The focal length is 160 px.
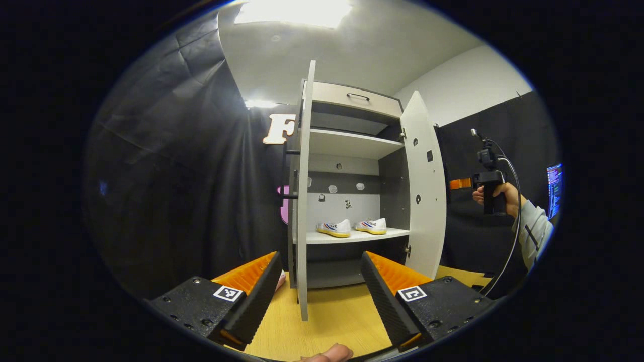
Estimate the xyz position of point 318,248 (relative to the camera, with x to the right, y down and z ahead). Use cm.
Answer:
(-1.6, 35.5, 72.7)

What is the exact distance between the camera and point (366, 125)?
2.635ft

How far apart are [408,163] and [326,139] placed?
1.235 feet

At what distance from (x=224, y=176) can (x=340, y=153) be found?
0.71m

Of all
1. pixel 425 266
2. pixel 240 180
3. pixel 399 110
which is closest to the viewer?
pixel 425 266

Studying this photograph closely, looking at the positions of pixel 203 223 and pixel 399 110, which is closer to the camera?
pixel 203 223

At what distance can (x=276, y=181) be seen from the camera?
1.06 meters

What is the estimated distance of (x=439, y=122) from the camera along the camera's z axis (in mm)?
1162

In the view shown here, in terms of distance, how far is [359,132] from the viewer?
0.89 m

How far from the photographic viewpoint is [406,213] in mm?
622

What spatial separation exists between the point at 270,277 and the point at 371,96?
872 mm

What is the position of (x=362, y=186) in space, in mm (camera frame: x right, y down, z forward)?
(222, 14, 849)

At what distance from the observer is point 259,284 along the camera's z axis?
85 millimetres

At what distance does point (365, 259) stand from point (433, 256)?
1.518 feet

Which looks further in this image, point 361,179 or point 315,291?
point 361,179

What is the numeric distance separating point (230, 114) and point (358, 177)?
89.2 cm

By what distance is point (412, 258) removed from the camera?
50.2 cm

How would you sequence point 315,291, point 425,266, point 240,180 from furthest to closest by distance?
1. point 240,180
2. point 315,291
3. point 425,266

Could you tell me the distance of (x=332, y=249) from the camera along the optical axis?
2.430ft

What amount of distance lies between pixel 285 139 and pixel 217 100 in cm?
59.2

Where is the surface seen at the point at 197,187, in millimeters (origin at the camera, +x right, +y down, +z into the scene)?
(-554, 16, 562)

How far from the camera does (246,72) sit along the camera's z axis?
1052 mm

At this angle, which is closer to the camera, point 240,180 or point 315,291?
point 315,291
